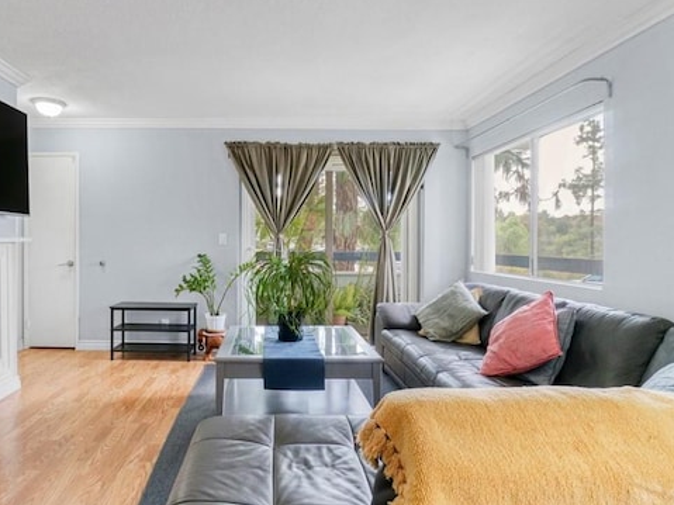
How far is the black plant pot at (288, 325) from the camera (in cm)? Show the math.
Endpoints: (290, 313), (290, 342)
True span ≈ 19.7 cm
Span in the image = 342 − 313 = 29 px
Focal length ≈ 430 px
Depth = focal length × true span ÷ span in the image = 430 × 19.7 ÷ 29 = 292.1 cm
